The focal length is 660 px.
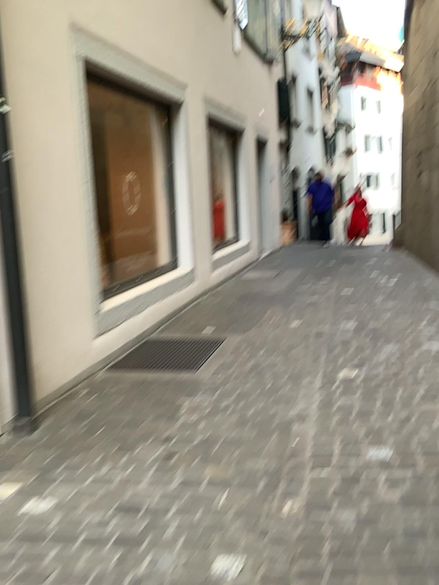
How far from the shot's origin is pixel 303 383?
3933 mm

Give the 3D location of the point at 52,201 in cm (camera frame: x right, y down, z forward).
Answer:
(-99, -54, 393)

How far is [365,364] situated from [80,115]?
2.48 metres

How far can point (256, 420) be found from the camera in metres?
3.35

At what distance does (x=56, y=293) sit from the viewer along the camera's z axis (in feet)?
12.9

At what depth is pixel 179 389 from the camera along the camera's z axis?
3.95 meters

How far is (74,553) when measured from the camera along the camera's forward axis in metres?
2.24

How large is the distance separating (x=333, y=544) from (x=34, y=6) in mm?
3163

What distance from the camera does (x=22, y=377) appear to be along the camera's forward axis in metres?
3.42

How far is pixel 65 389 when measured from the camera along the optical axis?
3963mm

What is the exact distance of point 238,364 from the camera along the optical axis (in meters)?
4.42

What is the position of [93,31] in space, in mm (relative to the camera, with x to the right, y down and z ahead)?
(-882, -1823, 4567)

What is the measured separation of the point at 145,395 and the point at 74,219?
120 centimetres

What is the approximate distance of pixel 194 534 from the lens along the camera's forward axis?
91.7 inches

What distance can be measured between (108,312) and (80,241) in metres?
0.83

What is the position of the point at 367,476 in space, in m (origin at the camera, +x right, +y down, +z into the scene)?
(0.60, 0.74, 2.67)

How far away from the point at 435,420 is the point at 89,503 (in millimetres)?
1652
